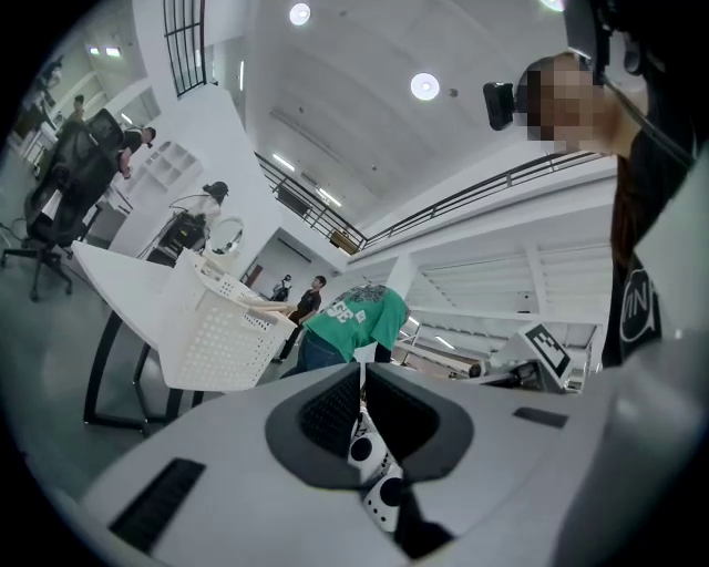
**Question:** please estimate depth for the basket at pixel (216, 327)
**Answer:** 0.23 m

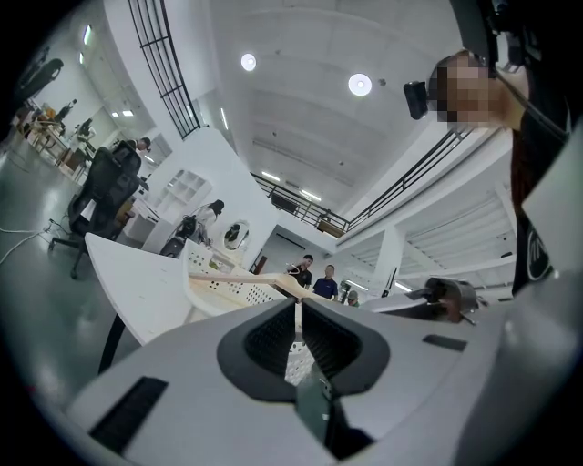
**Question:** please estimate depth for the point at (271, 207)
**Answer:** 2.85 m

